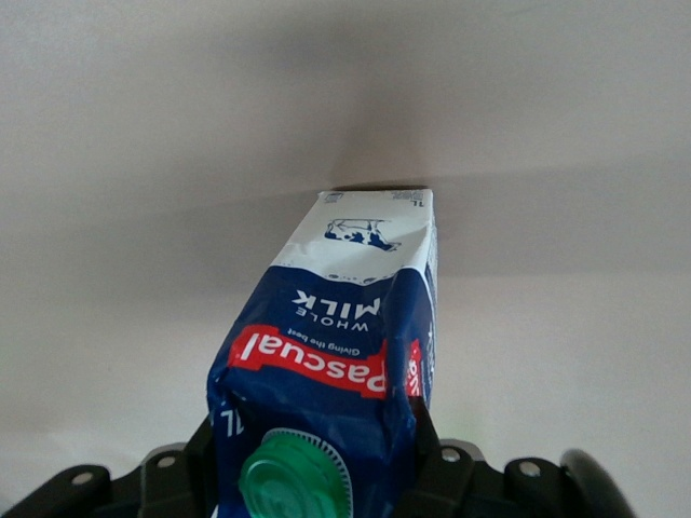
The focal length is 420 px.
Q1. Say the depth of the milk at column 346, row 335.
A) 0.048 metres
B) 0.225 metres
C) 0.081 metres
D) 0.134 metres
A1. D)

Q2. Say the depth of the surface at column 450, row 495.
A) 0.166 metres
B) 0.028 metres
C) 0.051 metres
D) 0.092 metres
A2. D)

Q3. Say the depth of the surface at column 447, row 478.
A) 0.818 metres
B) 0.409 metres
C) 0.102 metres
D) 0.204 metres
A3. C)

